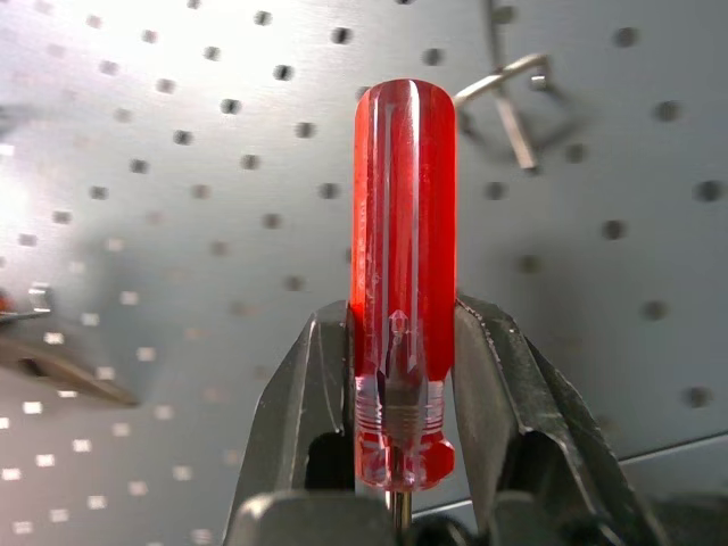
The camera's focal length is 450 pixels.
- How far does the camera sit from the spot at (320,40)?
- 6.2 in, roughly.
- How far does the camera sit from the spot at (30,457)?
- 7.5 in, roughly.
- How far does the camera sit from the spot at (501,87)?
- 5.5 in, roughly.
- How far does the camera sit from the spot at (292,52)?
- 6.3 in, roughly.
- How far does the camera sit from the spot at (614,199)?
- 5.2 in, roughly.
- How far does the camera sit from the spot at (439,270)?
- 3.8 in, roughly.
